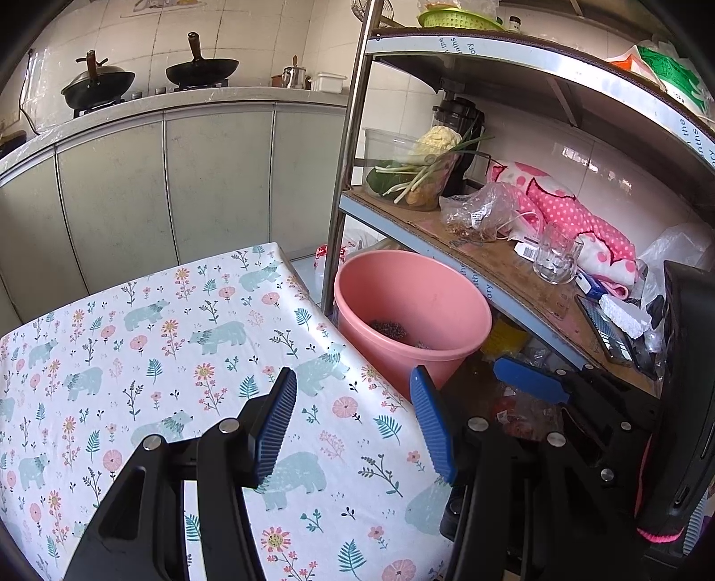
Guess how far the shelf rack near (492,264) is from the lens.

It's roughly 41.4 centimetres from the lens.

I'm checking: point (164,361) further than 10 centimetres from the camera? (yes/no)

yes

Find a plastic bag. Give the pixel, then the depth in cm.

(478,210), 42.7 centimetres

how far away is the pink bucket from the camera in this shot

About 50.6 centimetres from the camera.

